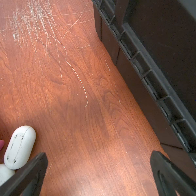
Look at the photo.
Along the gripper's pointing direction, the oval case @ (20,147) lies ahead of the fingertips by 67 millimetres.
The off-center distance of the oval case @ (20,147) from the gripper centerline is 137 millimetres to the left.
